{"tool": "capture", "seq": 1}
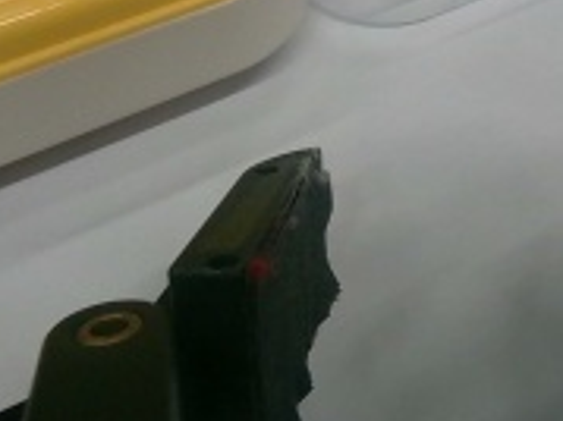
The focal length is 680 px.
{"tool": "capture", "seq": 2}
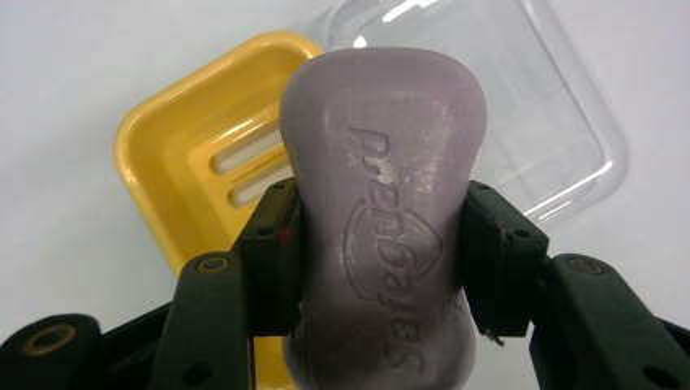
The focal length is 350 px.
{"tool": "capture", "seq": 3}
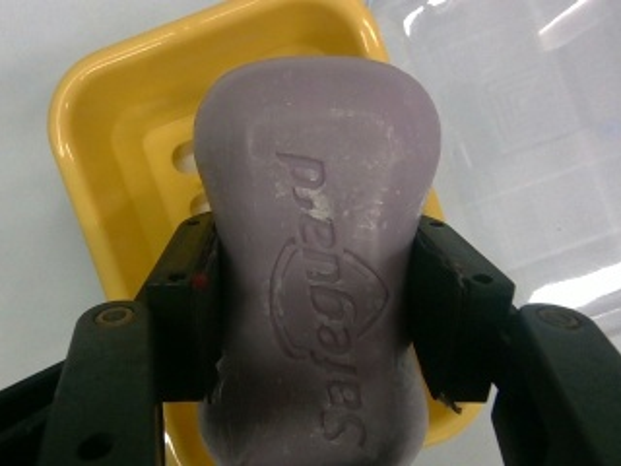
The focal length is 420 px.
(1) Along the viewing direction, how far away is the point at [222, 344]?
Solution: 0.080 metres
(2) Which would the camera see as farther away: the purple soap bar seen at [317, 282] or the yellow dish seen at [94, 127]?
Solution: the yellow dish
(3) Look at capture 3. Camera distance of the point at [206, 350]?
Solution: 0.073 metres
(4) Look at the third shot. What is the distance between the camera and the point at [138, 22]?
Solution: 0.138 metres
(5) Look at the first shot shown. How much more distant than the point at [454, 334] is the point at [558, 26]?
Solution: 0.029 metres
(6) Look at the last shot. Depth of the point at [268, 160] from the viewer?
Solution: 0.068 metres
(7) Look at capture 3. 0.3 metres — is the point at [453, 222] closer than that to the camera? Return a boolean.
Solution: true
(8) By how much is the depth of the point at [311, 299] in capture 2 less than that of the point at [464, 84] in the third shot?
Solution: 0.070 metres
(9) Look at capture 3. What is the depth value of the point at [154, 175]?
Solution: 0.130 metres
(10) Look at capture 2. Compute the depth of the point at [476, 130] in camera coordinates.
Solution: 0.074 metres
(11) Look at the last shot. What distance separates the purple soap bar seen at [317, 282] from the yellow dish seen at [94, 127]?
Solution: 0.085 metres
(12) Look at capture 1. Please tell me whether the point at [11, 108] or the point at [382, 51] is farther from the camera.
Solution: the point at [382, 51]
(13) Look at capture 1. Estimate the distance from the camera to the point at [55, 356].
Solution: 0.071 metres
